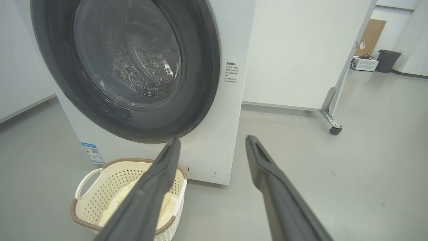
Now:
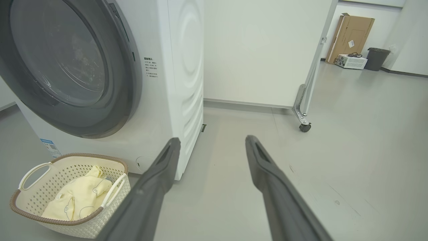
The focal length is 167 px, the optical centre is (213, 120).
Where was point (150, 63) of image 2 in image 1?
[231, 68]
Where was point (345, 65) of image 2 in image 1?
[357, 67]
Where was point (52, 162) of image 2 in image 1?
[103, 167]
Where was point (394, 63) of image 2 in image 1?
[404, 65]
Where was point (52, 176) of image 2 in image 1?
[103, 183]
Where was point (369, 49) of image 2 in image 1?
[379, 51]
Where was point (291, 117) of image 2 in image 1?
[320, 120]
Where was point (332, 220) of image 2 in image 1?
[383, 223]
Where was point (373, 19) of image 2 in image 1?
[384, 21]
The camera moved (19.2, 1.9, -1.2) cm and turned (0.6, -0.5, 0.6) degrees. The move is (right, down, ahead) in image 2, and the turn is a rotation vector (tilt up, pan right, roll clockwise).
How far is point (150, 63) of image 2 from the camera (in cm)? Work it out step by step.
Match in image 1: (231, 68)
Lens distortion: small
Without the rotation = (231, 68) rotated by (-0.6, 0.5, -0.6) degrees = (232, 70)
Shift in x = 232 - 150 = 82 px
Pixels from centre = 232 - 213 = 19 px
Depth = (focal length * move right - pixels from centre * move ahead) / shift = (167 * 19.2 - 19 * (-1.2)) / 82 = (3206.4 - (-22.8)) / 82 = 3229.2 / 82 = 39.4 cm
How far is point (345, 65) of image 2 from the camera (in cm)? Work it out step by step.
Match in image 1: (357, 67)
Lens distortion: too large to triangulate
Estimated depth: about 236.9 cm
